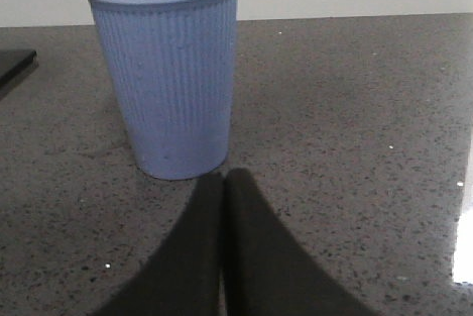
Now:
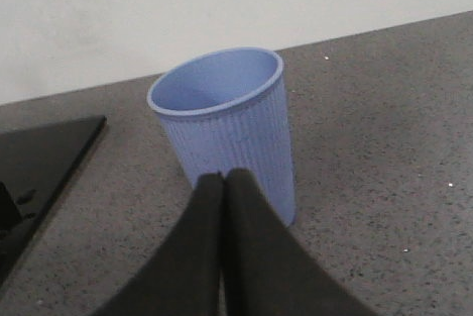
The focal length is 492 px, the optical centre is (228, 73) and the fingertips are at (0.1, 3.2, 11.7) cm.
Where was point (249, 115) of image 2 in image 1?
[195, 19]
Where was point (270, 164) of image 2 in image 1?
[209, 86]
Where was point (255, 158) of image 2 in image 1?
[194, 75]
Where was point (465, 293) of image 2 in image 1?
[397, 240]
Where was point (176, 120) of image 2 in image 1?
[112, 10]
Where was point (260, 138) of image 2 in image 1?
[203, 52]
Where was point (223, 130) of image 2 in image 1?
[164, 30]
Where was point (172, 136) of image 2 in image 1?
[105, 33]
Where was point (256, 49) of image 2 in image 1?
out of view
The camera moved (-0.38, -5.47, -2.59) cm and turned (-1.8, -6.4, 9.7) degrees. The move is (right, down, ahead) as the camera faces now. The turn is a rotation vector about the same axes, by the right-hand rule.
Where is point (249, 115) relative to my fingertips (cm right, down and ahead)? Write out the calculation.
In image 1: (195, 19)
Lens distortion: small
Corrected for the turn = (195, 19) rotated by (1.8, 6.4, -9.7) degrees = (240, 5)
Disparity in y = 5 - 115 = -110 px
Pixels from centre = 5 - 73 = -68 px
Depth = (focal length · move down - pixels from centre · move ahead) / disparity = (492 · (-5.47) - (-68) · (-2.59)) / (-110) = (-2691.24 - 176.12) / (-110) = -2867.36 / (-110) = 26.1 cm
Right of the camera = (x - centre x) · depth / focal length = (249 - 228) · 26.1 / 492 = 1.1 cm
Down from the camera = (y - centre y) · depth / focal length = (115 - 73) · 26.1 / 492 = 2.2 cm
Offset = (right, down, depth) - fingertips = (1.1, 2.2, 26.1) - (0.1, 3.2, 11.7) = (1.0, -1.0, 14.4) cm
Would the fingertips close on that exact spot? no
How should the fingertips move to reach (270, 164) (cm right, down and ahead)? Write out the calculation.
In image 1: (209, 86)
Lens distortion: small
Corrected for the turn = (209, 86) rotated by (1.8, 6.4, -9.7) degrees = (265, 69)
Disparity in y = 69 - 164 = -95 px
Pixels from centre = 69 - 73 = -4 px
Depth = (focal length · move down - pixels from centre · move ahead) / disparity = (492 · (-5.47) - (-4) · (-2.59)) / (-95) = (-2691.24 - 10.36) / (-95) = -2701.6 / (-95) = 28.4 cm
Right of the camera = (x - centre x) · depth / focal length = (270 - 228) · 28.4 / 492 = 2.4 cm
Down from the camera = (y - centre y) · depth / focal length = (164 - 73) · 28.4 / 492 = 5.3 cm
Offset = (right, down, depth) - fingertips = (2.4, 5.3, 28.4) - (0.1, 3.2, 11.7) = (2.3, 2.1, 16.7) cm
Would the fingertips close on that exact spot? no
